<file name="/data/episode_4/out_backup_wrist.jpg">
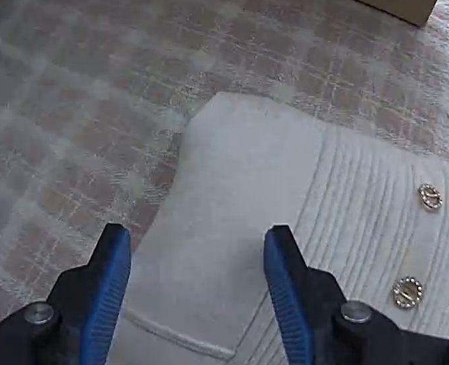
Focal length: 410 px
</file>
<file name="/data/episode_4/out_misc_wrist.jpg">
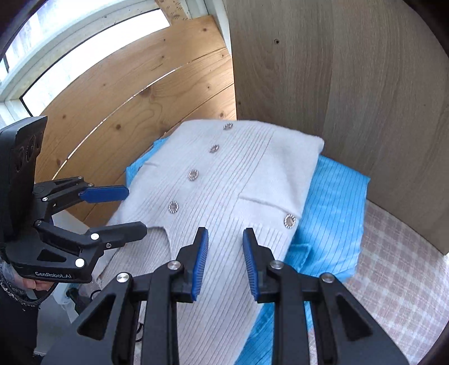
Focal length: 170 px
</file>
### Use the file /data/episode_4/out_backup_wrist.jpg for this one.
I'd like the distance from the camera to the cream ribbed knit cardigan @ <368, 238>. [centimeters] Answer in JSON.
{"estimate_cm": 16.0}

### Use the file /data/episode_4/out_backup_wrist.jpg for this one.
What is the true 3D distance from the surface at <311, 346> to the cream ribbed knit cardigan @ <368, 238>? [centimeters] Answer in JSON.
{"estimate_cm": 8.7}

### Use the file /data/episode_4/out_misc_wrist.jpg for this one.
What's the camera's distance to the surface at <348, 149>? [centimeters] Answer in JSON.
{"estimate_cm": 20.1}

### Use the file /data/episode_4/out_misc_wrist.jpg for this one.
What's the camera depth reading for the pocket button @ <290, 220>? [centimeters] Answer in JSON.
{"estimate_cm": 12.4}

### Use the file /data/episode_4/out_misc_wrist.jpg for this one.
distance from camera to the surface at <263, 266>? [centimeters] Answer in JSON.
{"estimate_cm": 7.7}

